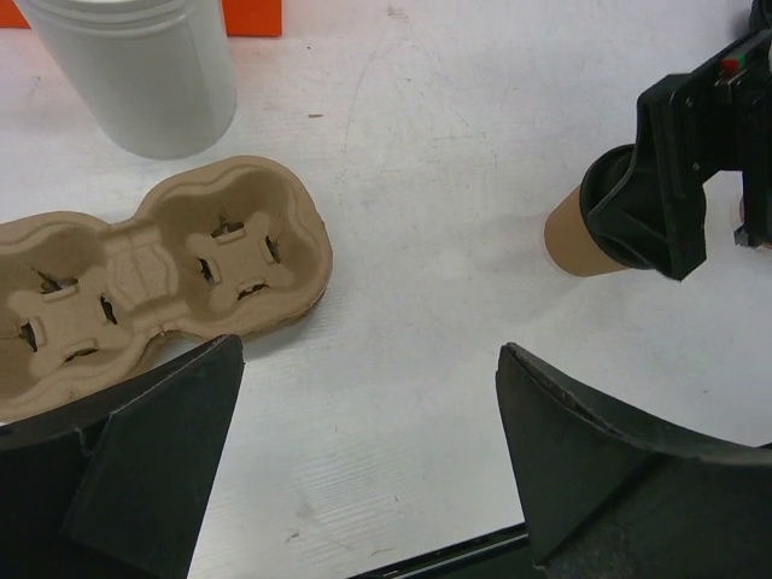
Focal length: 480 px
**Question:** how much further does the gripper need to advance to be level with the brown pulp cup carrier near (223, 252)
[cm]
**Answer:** 14.0cm

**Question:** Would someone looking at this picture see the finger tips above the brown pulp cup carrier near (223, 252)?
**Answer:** no

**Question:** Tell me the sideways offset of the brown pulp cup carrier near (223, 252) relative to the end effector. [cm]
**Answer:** left by 10.4cm

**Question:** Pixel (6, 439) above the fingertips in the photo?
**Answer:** no

